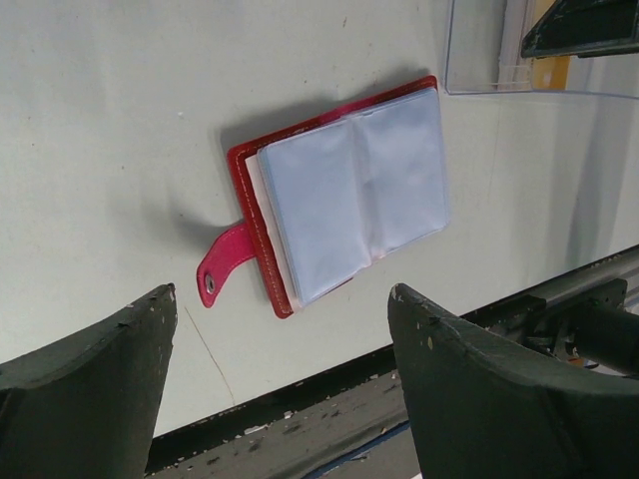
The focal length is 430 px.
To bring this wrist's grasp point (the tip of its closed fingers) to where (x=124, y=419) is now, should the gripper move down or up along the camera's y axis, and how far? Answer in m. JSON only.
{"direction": "down", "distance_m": 0.023}

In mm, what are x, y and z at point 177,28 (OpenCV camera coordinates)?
(-65, -97, 191)

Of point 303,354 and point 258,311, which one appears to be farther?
point 303,354

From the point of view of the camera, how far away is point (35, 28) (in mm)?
160

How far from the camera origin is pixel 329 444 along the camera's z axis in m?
0.312

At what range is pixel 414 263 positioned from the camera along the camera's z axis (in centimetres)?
32.7

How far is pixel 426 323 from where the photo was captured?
111mm

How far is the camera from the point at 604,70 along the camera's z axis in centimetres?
42.3

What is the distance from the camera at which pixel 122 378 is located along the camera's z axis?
9.6cm

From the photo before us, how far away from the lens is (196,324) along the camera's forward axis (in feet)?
0.757

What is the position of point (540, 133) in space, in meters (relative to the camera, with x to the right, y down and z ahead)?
(0.190, -0.092, 0.384)

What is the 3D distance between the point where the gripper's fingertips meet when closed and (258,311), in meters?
0.109

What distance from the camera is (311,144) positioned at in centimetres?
23.4

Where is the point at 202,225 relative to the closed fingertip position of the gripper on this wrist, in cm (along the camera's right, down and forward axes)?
(-4.8, -2.7, 7.1)

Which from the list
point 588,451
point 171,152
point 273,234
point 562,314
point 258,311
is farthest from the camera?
point 562,314

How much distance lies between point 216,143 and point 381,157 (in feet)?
0.341

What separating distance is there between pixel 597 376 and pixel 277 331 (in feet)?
0.677

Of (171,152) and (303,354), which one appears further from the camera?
(303,354)

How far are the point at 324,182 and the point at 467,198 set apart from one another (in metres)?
0.151

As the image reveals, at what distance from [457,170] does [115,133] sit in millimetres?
243

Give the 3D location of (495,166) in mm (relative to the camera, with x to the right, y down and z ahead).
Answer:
(141, -59, 357)

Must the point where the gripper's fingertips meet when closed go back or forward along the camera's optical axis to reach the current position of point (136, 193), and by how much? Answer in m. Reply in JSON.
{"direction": "forward", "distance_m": 0.048}

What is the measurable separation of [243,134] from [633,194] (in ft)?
1.654

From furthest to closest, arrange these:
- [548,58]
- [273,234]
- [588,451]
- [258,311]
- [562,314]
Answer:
[562,314], [548,58], [258,311], [273,234], [588,451]

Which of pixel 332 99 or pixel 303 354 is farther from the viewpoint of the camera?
pixel 303 354

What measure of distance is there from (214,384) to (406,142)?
188mm

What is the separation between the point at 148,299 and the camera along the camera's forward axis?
0.120 m
